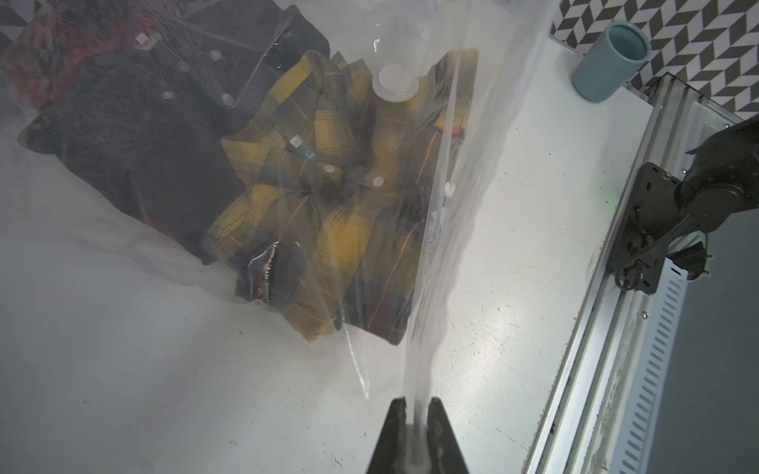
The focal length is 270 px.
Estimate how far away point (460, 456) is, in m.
0.065
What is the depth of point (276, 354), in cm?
28.5
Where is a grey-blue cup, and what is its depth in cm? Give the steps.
Pixel: (615, 58)
Edges: (592, 46), (629, 78)
Size in pixels = √((629 − 592)² + (78 − 46)²) = 49 px
Actual size ≈ 7.0 cm
Depth = focal length × actual size / size in pixels = 270 × 7.0 / 49 = 38.6 cm
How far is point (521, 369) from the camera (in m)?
0.315
